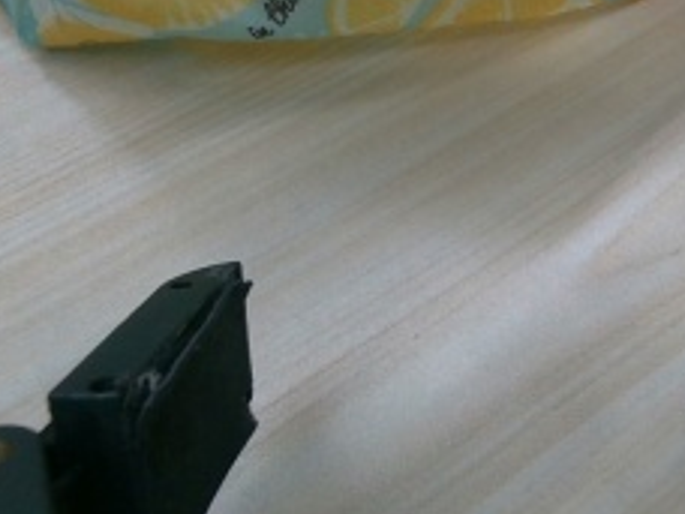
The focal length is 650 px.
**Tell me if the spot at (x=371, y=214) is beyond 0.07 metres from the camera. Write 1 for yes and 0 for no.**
1

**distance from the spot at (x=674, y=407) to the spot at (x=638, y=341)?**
about 0.014 metres

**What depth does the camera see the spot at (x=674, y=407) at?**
about 0.119 metres

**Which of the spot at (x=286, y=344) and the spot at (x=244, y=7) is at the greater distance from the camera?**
the spot at (x=244, y=7)

